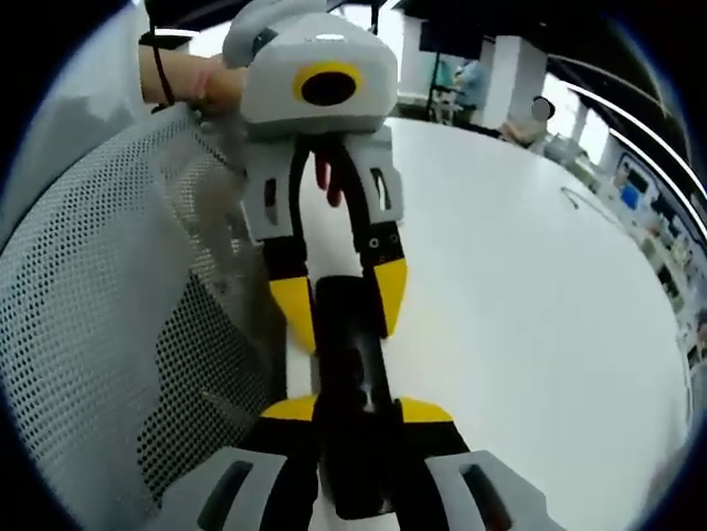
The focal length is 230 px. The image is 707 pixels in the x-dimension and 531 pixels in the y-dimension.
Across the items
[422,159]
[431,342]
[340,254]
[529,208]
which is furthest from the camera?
[422,159]

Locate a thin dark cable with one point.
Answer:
[586,204]

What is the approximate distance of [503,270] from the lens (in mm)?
196

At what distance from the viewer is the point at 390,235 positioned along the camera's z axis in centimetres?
12.0

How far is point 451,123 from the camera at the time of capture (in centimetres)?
172.3

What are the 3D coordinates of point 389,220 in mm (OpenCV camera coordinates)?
(18, -33, 118)

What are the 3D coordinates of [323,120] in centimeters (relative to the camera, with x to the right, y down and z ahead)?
(-1.5, -7.9, 9.2)

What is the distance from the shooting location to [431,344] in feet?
0.488

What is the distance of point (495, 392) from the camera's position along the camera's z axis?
0.125 metres

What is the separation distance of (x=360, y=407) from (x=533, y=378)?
0.448ft

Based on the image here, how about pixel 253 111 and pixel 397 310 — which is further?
pixel 397 310

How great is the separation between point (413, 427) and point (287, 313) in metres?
0.081

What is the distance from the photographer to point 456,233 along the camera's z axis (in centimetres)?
22.6

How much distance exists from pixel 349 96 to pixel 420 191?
22.5 cm

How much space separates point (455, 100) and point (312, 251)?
7.339 feet

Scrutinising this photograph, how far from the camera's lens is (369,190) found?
116 mm

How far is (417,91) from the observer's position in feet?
7.960

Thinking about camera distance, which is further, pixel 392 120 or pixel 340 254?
pixel 392 120
